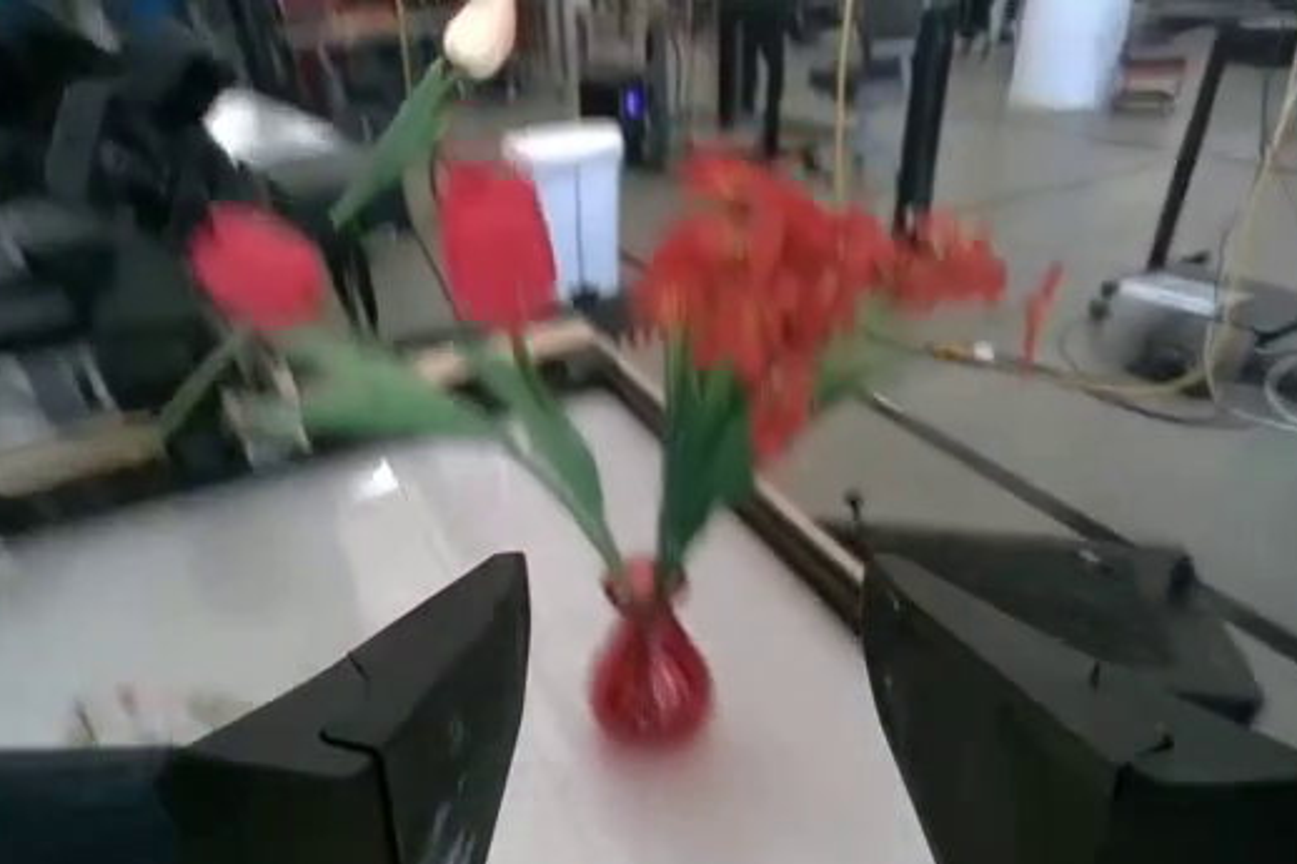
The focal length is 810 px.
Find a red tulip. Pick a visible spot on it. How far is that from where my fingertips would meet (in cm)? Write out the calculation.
Where the fingertips would meet: at (703, 592), depth ≈ 10.9 cm
Red tulip: at (494, 224), depth ≈ 21.3 cm
Forward = object depth - fingertip depth = 21.3 - 10.9 = 10.4 cm
Right of the fingertips ≈ -4.5 cm
Down from the fingertips ≈ -7.9 cm
Total distance = sqrt(forward^2 + right^2 + down^2) = sqrt(10.4^2 + (-4.5)^2 + (-7.9)^2) = 13.8 cm
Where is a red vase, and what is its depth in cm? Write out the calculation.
Pixel: (649, 677)
Edges: (651, 559), (651, 745)
Size in pixels = 745 - 559 = 186 px
Physical size ≈ 10.1 cm
Distance = focal length * physical size / size in pixels = 810 * 10.1 / 186 = 44.0 cm
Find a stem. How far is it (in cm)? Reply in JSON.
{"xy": [194, 389], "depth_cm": 64.4}
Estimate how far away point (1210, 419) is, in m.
2.29
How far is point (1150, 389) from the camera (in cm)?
245.1
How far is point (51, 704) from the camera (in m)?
0.48
